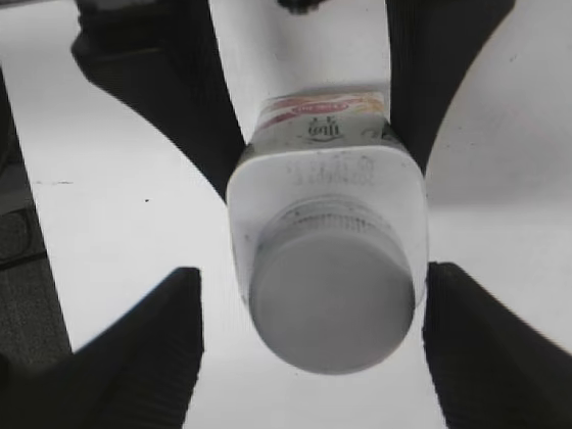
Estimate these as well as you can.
Starting a slow downward pan at the top of the picture, which would a viewer see before the other: the white cap at (x=331, y=300) or the bottle at (x=329, y=205)? the bottle
If this image loads line by line from the top down, which of the white cap at (x=331, y=300) or the bottle at (x=329, y=205) appears on screen first? the bottle
